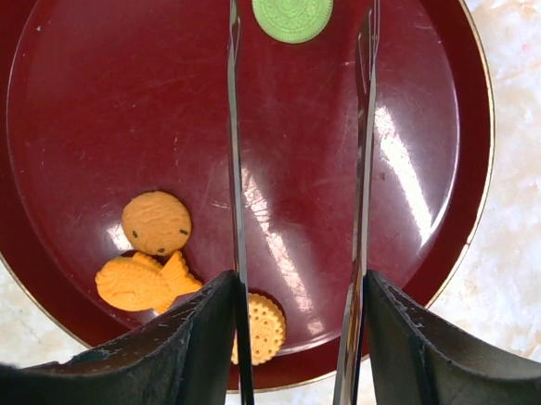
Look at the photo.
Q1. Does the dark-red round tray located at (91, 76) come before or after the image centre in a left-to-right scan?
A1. before

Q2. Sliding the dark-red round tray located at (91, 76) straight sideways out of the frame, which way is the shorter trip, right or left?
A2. left

